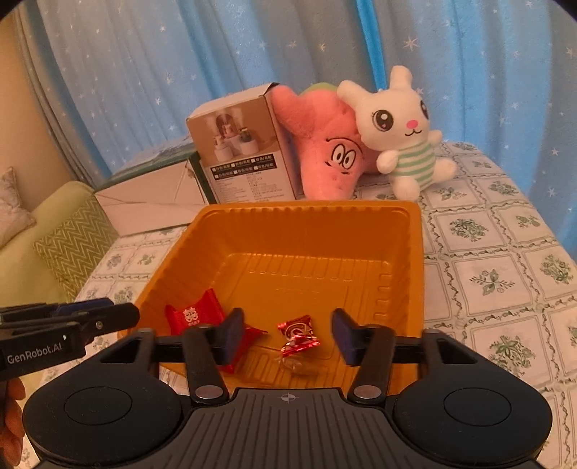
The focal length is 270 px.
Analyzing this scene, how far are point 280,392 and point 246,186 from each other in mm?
405

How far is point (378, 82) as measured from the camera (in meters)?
0.455

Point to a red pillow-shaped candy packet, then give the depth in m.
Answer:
(193,316), 0.272 m

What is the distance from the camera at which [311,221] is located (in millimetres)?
299

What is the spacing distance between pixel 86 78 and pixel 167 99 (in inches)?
21.27

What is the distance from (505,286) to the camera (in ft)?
0.715

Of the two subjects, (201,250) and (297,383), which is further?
(201,250)

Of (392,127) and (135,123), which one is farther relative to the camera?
(135,123)

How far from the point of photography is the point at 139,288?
14.95 inches

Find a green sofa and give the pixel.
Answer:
(50, 211)

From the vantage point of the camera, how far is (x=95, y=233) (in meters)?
0.974

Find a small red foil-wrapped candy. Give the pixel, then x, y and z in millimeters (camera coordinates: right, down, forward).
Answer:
(298,336), at (9, 78, 235)

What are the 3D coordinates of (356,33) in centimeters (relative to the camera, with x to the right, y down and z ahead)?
(13.1, -41.2, 38.1)

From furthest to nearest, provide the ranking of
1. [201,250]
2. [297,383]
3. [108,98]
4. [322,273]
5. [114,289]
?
[108,98] > [114,289] > [201,250] > [322,273] > [297,383]

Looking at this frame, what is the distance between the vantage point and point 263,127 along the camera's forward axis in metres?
0.360

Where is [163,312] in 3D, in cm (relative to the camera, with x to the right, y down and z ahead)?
(-14.0, 7.1, 27.5)

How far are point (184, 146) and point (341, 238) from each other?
0.351 meters

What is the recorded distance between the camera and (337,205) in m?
0.278

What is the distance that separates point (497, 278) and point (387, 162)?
0.206 m

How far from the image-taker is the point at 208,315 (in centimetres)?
28.0
